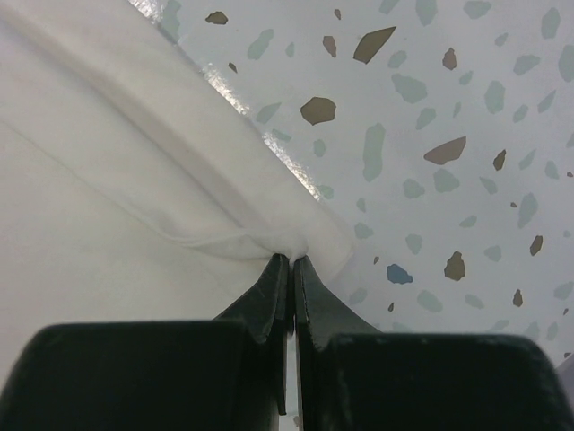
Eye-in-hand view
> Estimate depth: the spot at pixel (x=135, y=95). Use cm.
16.7 cm
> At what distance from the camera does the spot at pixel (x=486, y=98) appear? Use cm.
20.3 cm
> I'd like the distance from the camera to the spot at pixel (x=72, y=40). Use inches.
6.3 in
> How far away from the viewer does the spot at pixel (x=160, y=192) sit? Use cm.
18.3 cm
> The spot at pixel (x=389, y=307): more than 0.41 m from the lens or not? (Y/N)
N
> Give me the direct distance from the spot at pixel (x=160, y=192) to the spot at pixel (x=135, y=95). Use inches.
1.9 in
